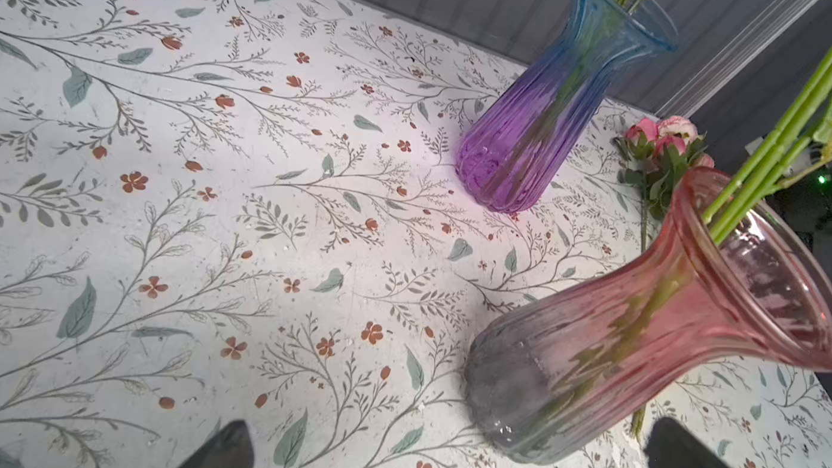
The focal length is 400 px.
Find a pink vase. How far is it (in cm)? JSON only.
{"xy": [570, 362], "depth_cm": 23.8}
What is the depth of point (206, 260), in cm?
28.0
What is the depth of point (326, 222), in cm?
34.1
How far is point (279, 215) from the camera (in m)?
0.324
